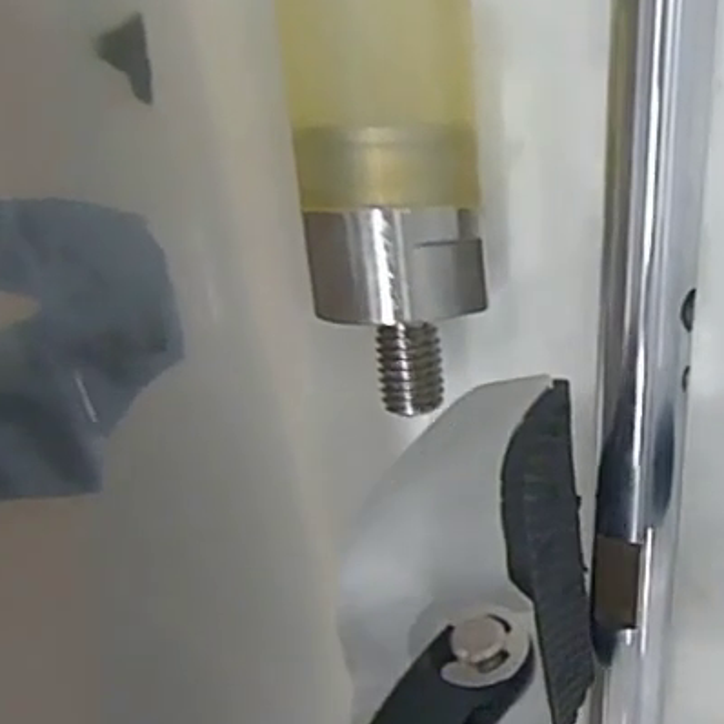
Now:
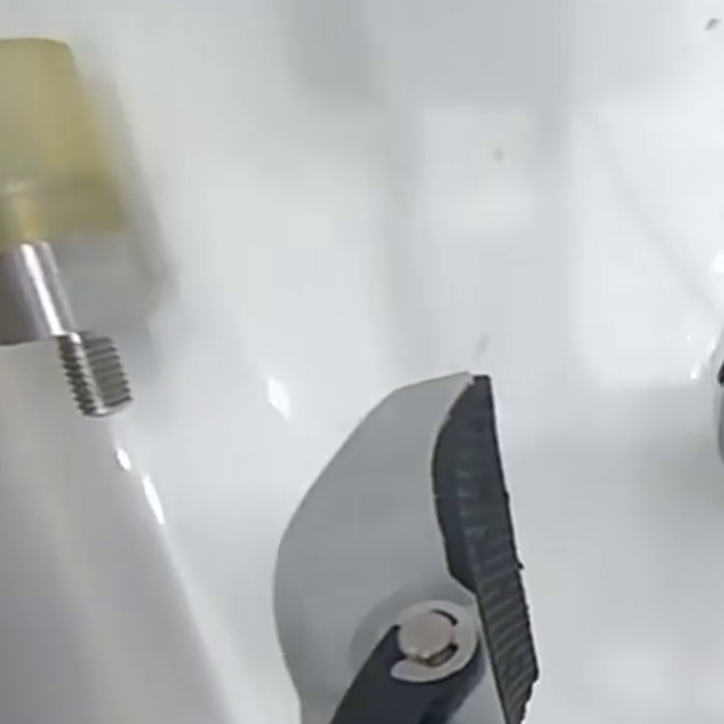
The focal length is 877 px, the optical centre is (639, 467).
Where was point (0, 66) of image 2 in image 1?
out of view
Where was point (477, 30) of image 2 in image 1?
out of view
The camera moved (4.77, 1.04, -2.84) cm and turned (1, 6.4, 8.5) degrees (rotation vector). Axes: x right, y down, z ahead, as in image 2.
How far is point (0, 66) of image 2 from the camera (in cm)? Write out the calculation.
Same point in image 1: out of view, so can't triangulate
Estimated depth ≈ 13.0 cm
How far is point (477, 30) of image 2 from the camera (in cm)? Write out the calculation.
Same point in image 1: out of view, so can't triangulate
Estimated depth ≈ 14.5 cm
